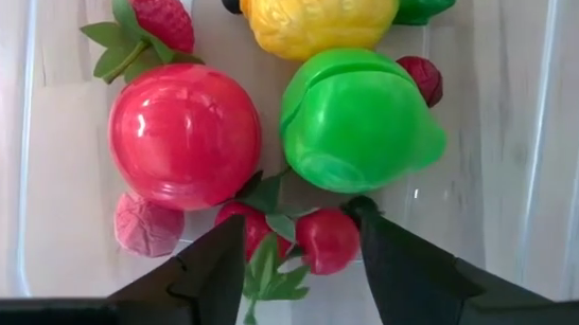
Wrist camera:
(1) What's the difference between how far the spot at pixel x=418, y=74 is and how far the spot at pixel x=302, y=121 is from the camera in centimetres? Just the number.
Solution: 2.0
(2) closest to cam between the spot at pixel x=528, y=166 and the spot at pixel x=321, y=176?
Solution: spot at pixel x=321, y=176
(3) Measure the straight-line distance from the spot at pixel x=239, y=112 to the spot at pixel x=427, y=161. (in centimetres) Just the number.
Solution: 7.0
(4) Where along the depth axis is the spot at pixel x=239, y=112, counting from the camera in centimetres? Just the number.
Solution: 12.2
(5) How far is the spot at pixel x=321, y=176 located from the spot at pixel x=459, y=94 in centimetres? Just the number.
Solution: 7.8
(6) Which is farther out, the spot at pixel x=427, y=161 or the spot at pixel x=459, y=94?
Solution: spot at pixel x=459, y=94
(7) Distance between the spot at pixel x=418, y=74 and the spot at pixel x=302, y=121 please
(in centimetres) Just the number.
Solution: 5.4
